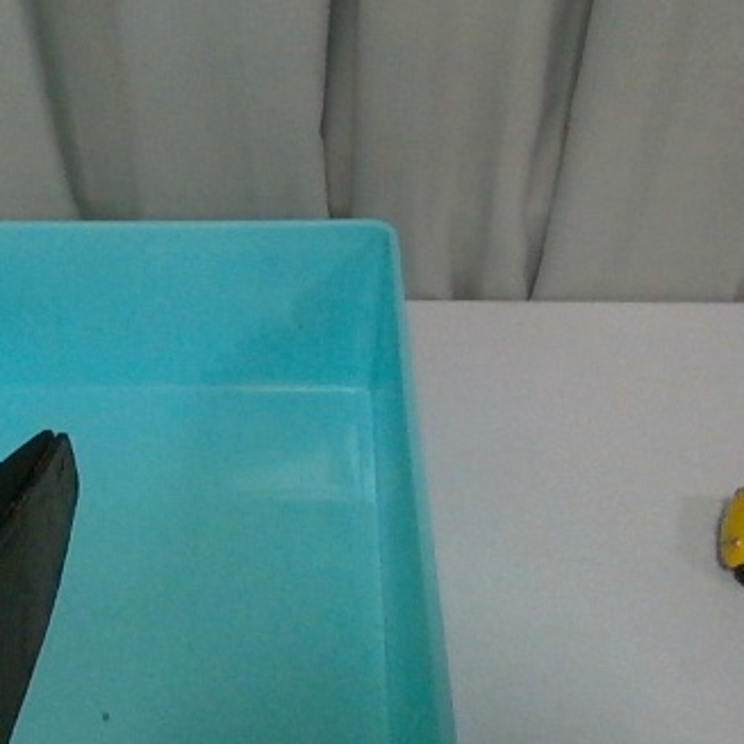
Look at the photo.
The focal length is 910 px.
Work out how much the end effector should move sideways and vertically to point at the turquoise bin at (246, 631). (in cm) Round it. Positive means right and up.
[-5, -25]
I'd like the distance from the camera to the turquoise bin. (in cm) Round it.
37
